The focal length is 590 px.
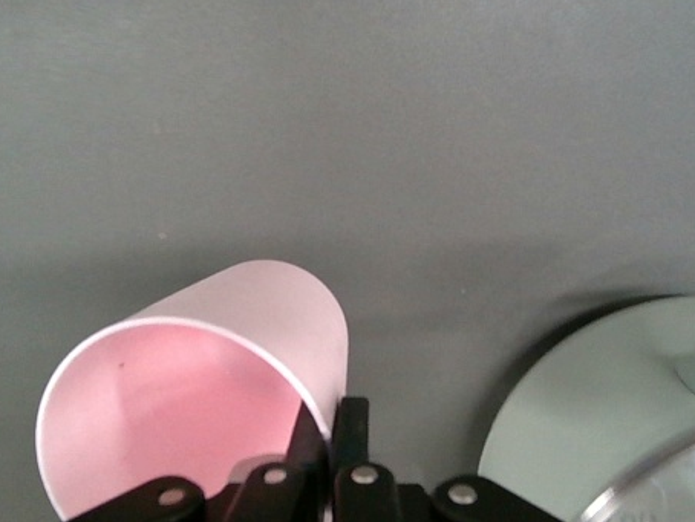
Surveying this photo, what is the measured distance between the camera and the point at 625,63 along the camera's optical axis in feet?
1.03

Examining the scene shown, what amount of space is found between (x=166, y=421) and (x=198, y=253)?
165mm

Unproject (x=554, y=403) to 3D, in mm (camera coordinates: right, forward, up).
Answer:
(106, 302, -72)

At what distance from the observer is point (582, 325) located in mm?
356

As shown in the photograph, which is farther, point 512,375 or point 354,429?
point 512,375

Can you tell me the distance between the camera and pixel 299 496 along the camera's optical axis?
0.12 m

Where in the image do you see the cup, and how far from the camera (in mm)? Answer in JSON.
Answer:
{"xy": [179, 391], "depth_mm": 211}

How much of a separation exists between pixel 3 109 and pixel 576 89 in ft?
1.05

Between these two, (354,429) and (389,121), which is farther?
(389,121)

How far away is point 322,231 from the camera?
34.6 centimetres

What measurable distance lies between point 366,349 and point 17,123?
0.791ft

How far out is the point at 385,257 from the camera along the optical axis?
0.35 metres

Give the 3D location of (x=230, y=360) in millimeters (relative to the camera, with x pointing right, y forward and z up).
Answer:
(-46, 235, -39)

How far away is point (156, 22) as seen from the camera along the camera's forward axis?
31.8 centimetres

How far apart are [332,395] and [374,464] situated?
0.03m

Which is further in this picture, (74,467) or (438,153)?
(438,153)

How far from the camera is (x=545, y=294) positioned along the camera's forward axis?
35.1 centimetres

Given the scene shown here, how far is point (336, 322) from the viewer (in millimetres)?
205
